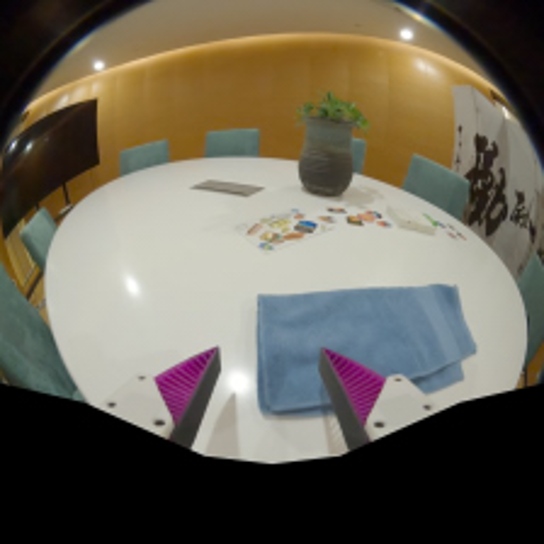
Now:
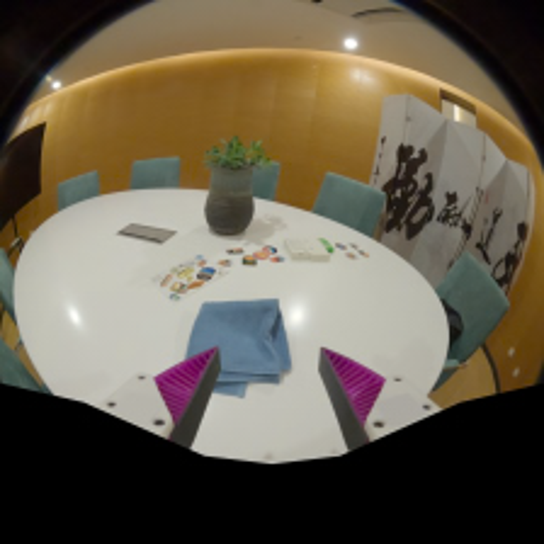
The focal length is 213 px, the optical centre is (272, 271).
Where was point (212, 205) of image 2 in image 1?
[309, 159]
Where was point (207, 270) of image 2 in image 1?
[307, 224]
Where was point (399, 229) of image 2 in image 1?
[480, 224]
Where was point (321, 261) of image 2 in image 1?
[428, 233]
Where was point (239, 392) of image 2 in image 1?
hidden
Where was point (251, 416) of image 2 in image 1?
hidden
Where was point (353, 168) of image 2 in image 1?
[432, 158]
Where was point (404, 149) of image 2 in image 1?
[480, 139]
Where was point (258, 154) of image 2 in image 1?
[354, 115]
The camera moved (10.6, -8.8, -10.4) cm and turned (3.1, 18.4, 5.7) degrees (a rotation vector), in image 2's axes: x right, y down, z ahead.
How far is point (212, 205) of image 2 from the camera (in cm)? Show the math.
In image 1: (309, 159)
Lens distortion: too large to triangulate
Depth ~ 76.2 cm
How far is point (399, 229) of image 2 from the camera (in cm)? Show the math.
In image 1: (480, 224)
Lens distortion: too large to triangulate
Depth ~ 149.2 cm
